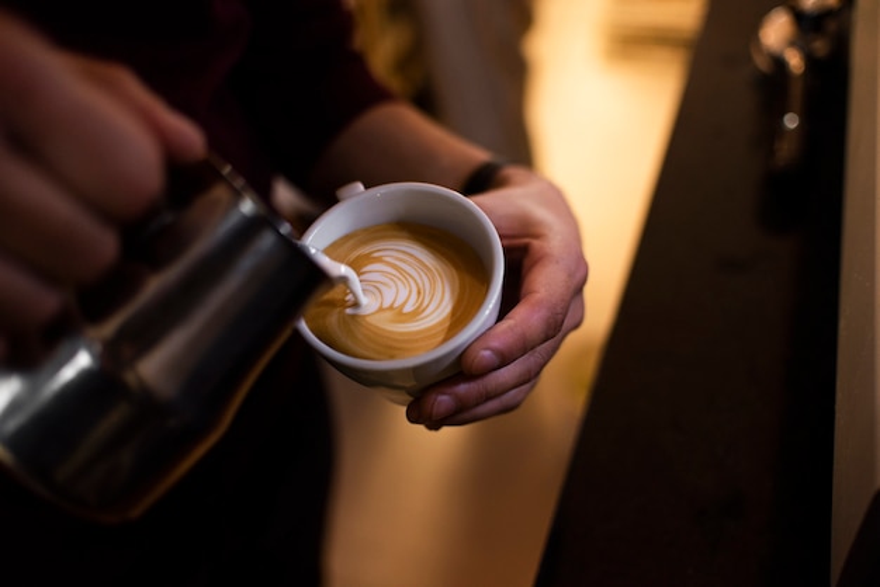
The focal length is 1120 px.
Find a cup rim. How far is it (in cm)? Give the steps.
Pixel: (461, 333)
Edges: (345, 364), (482, 211)
Span in the image = √((482 − 345)² + (364 − 211)²) = 205 px
True span ≈ 9.0 cm
Distance = focal length × true span ÷ span in the image = 1120 × 9.0 ÷ 205 = 49.2 cm
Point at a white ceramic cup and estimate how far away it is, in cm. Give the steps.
Pixel: (426, 214)
Edges: (406, 402), (412, 183)
Span in the image = √((412 − 406)² + (402 − 183)²) = 219 px
True span ≈ 10.0 cm
Distance = focal length × true span ÷ span in the image = 1120 × 10.0 ÷ 219 = 51.1 cm
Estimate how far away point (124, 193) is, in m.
0.372
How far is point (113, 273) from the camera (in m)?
0.380
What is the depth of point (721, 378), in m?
0.615
